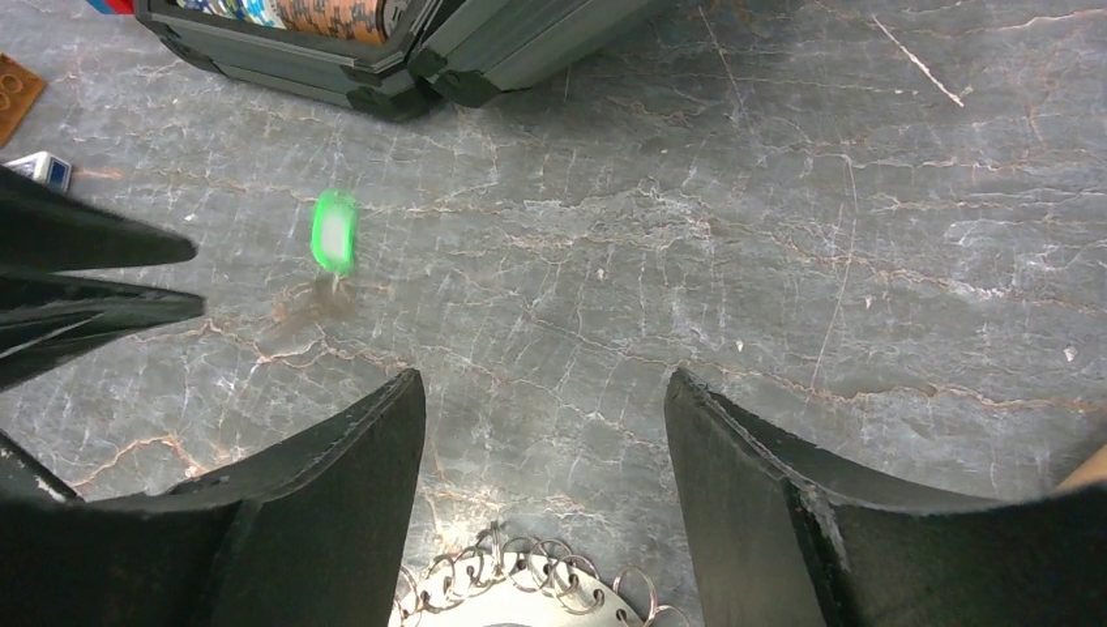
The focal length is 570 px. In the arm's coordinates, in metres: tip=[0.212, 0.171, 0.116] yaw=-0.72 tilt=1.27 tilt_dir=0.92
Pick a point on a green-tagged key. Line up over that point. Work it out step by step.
Green-tagged key: pixel (328, 241)
Where the gripper would land: (603, 441)
Offset right in the picture ≈ -0.147 m
Offset up in the picture ≈ 0.113 m
Picture right, in the arm's axes = (cos(yaw), sin(yaw)) = (cos(-0.72), sin(-0.72)) = (0.752, -0.659)
Picture up, in the arm's axes = (-sin(yaw), cos(yaw)) = (0.659, 0.752)
Move = offset right × picture right + offset up × picture up = -0.147 × (0.752, -0.659) + 0.113 × (0.659, 0.752) = (-0.036, 0.182) m
Target = tip + move = (0.212, 0.171) + (-0.036, 0.182) = (0.176, 0.353) m
Distance to move = √((-0.036)² + 0.182²) = 0.186 m
Already lined up (within 0.02 m)? 0.186 ≥ 0.02, so no
